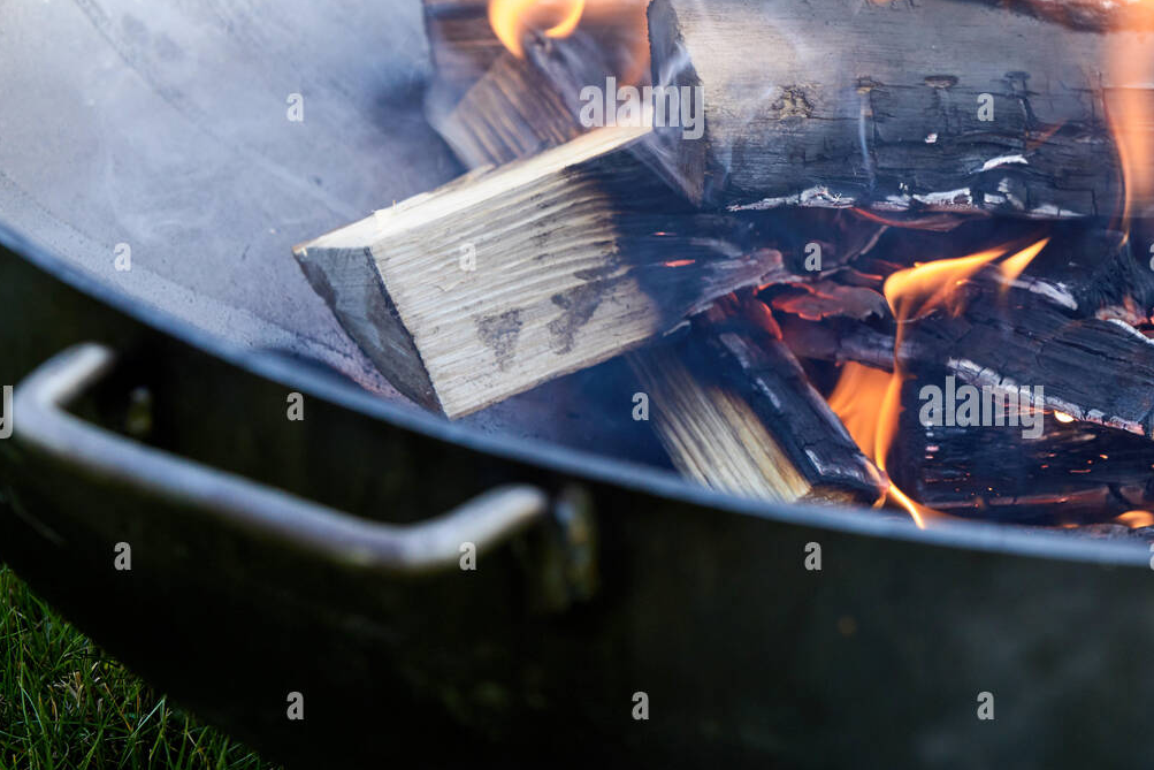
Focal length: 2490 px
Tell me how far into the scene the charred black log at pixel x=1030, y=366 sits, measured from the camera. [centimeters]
The depth is 94.2 centimeters.
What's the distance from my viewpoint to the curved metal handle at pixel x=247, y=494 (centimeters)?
Roughly 72.4 centimeters.
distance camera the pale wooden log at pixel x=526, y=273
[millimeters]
966 millimeters, roughly.
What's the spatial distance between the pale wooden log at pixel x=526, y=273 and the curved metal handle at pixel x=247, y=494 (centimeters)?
My estimate is 25.7 centimeters.
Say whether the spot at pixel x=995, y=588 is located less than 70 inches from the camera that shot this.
yep
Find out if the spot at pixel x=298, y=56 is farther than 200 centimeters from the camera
nope
